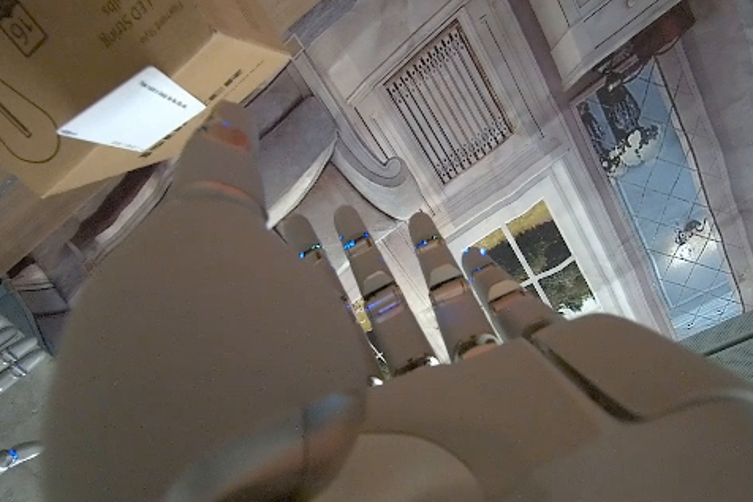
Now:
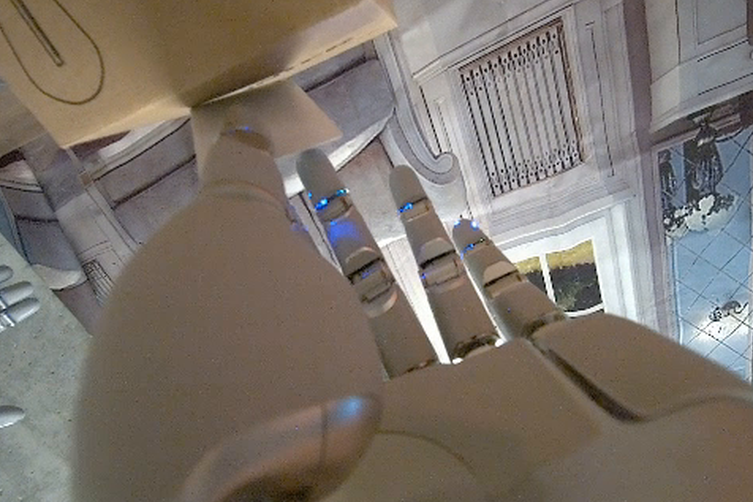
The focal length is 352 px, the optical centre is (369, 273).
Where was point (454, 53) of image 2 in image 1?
[376, 72]
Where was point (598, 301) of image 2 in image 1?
[568, 254]
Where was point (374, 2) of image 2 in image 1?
[225, 36]
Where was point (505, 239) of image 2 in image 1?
[466, 220]
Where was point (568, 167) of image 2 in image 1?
[501, 140]
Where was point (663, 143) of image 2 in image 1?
[578, 97]
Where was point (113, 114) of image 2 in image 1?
[71, 162]
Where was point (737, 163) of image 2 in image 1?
[650, 96]
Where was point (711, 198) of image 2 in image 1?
[637, 133]
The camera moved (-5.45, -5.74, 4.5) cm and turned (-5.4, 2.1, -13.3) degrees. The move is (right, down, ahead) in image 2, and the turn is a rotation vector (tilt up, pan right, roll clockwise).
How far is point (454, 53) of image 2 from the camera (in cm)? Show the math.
In image 1: (376, 72)
Lens distortion: small, but non-square pixels can throw off triangulation
Estimated depth ≈ 49.8 cm
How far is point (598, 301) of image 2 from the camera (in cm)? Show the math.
In image 1: (568, 254)
Lens distortion: small
Without the rotation = (568, 254) rotated by (5.4, -2.1, 13.3) degrees = (555, 266)
Shift in x = 555 − 598 = -43 px
Pixels from centre = 555 − 369 = 186 px
Depth = (focal length × move right − pixels from centre × move ahead) / shift = (352 × (-5.45) − 186 × 4.5) / (-43) = (-1918.4 − 837) / (-43) = -2755.4 / (-43) = 64.1 cm
